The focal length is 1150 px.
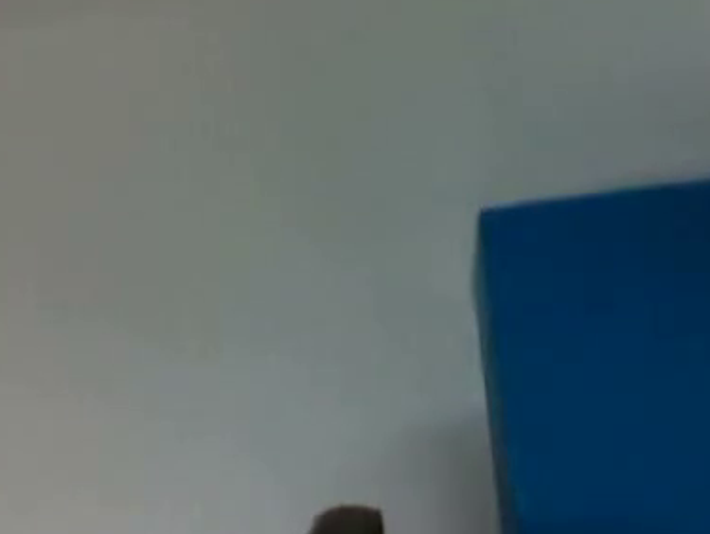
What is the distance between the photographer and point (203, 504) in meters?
0.162

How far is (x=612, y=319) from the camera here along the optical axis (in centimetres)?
11.1

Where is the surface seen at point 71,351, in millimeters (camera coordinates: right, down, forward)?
(-40, 12, 167)

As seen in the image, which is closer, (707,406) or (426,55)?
(707,406)

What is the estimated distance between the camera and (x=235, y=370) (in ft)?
0.541

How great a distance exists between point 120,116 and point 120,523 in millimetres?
58

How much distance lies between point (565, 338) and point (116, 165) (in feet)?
0.276

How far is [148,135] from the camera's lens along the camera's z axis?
17.2cm

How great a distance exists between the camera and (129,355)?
6.54 inches

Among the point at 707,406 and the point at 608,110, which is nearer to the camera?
the point at 707,406

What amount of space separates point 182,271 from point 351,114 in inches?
1.32

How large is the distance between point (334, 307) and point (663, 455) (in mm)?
67

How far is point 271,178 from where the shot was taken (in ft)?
0.556

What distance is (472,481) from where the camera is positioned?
16.0cm

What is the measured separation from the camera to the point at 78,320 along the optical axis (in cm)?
16.7

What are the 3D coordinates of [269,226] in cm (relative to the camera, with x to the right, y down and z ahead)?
(-1.2, -0.6, 16.8)

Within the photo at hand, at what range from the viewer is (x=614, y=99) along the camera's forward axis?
0.554 ft

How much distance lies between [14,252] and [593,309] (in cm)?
9.3

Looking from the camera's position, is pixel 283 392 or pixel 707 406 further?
pixel 283 392

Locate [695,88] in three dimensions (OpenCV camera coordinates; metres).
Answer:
(0.050, -0.027, 0.168)

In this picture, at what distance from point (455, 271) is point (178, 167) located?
4.3 centimetres
